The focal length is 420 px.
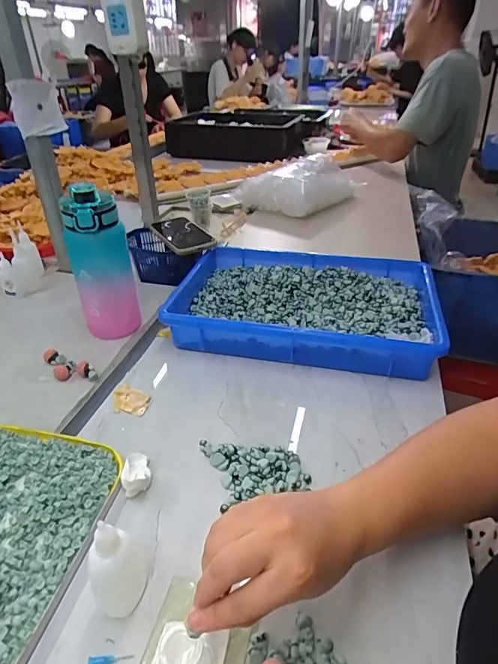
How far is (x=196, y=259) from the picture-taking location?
30.29 inches

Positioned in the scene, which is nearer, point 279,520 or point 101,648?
point 279,520

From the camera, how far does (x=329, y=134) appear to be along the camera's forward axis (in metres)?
1.849

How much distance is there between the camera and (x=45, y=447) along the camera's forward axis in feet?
1.472

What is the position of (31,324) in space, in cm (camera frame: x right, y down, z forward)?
(-34.4, -1.2, 66.9)

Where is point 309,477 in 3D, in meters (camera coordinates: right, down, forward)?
(0.060, 0.144, 0.419)

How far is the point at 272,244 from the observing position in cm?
100.2

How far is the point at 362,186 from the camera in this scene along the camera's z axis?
1.223 m

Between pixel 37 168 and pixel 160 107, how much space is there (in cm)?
190.1

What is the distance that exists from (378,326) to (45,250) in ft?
2.223

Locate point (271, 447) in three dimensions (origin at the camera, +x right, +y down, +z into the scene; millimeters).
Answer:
(24, 124, 454)

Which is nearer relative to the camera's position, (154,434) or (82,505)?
(82,505)

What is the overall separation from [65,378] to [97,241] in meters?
0.182

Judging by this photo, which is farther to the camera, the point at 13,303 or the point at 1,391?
the point at 13,303

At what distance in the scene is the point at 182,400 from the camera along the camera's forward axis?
51.7 cm

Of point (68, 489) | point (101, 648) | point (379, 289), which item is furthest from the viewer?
point (379, 289)

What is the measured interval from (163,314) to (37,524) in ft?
0.932

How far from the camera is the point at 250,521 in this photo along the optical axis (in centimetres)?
27.7

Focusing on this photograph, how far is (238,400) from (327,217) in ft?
2.507

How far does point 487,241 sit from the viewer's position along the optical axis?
1.228m

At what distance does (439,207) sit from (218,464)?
3.441ft

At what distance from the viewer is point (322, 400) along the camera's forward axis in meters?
0.520

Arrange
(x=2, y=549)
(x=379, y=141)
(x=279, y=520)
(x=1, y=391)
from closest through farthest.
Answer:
(x=279, y=520) < (x=2, y=549) < (x=1, y=391) < (x=379, y=141)
